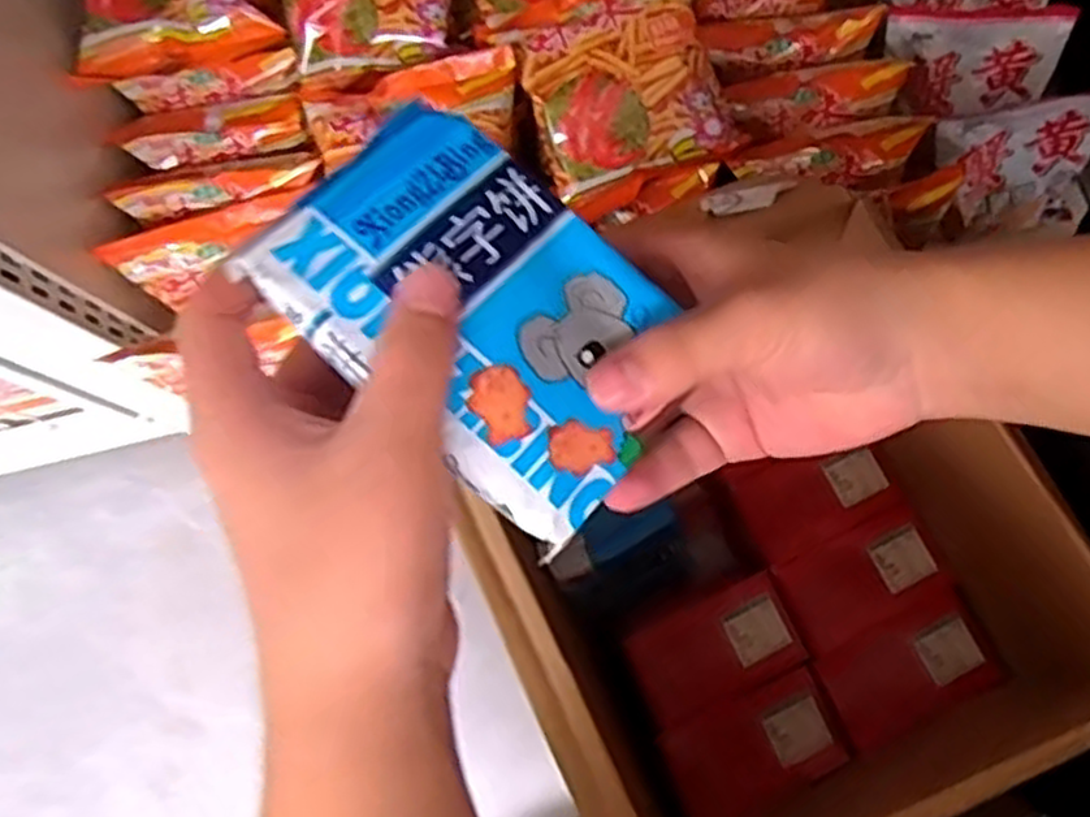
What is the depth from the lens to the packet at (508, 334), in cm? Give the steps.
Edge pixels: (326, 177), (639, 455)
True size across the view ~ 13.8 cm
Apparent size = sqrt((639 - 326)**2 + (455 - 177)**2) = 419 px
Focal length ~ 900 px
Distance = focal length * true size / apparent size = 900 * 13.8 / 419 = 29.6 cm
